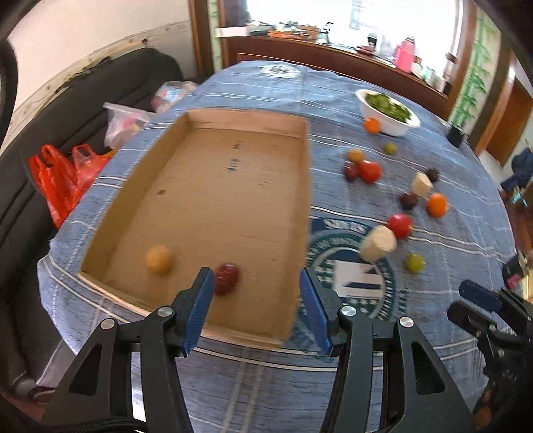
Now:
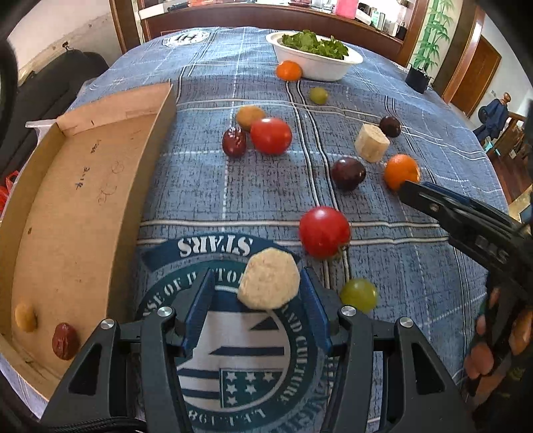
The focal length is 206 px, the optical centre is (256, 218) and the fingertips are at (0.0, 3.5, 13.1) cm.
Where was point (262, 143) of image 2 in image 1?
[366, 176]
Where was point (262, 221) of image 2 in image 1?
[369, 218]
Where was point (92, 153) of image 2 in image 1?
[236, 149]
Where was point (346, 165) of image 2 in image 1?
[409, 196]
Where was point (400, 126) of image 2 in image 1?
[439, 175]
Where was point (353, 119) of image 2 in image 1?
[410, 167]
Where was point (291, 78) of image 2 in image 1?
[373, 132]
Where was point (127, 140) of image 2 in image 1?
[269, 148]
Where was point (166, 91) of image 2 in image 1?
[303, 123]
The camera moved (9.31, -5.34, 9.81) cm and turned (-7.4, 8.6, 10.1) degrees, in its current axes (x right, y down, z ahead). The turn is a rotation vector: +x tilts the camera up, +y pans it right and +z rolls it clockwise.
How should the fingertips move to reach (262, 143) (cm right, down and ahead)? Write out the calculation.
Same point in image 1: (366, 176)
Lens distortion: too large to triangulate
Depth ≈ 15.7 cm
Right of the camera ≈ 0.5 cm
Down from the camera ≈ -6.0 cm
From the fingertips = (right, down, depth) - fingertips = (0.5, -6.0, 15.7) - (0.0, 3.5, 13.1) = (0.5, -9.5, 2.6) cm
Is that point where the fingertips would close? no
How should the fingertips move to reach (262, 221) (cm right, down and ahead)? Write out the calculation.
Same point in image 1: (369, 218)
Lens distortion: too large to triangulate
Depth ≈ 14.2 cm
Right of the camera = (x - centre x) × depth / focal length = (262 - 256) × 14.2 / 206 = 0.4 cm
Down from the camera = (y - centre y) × depth / focal length = (221 - 218) × 14.2 / 206 = 0.2 cm
From the fingertips = (right, down, depth) - fingertips = (0.4, 0.2, 14.2) - (0.0, 3.5, 13.1) = (0.4, -3.3, 1.1) cm
Is that point where the fingertips would close? no
